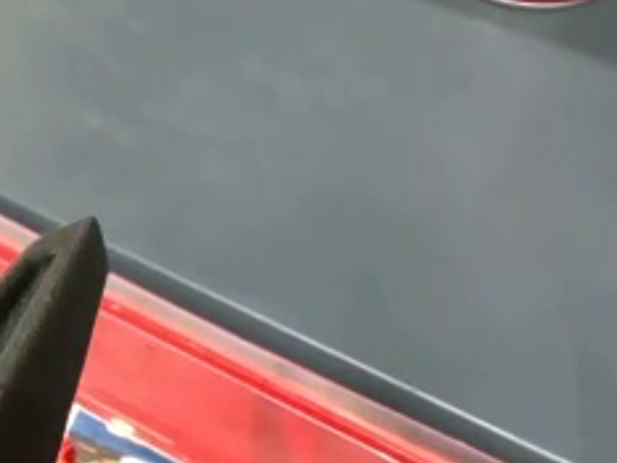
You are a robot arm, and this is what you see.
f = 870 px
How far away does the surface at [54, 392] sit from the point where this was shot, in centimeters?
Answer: 10.3
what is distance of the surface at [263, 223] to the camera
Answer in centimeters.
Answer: 24.9
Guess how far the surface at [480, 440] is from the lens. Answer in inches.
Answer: 8.0
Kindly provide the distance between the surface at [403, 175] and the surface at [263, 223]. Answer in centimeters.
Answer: 4.6
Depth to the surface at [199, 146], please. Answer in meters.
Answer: 0.269
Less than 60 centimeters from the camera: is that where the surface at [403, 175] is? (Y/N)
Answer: Y.
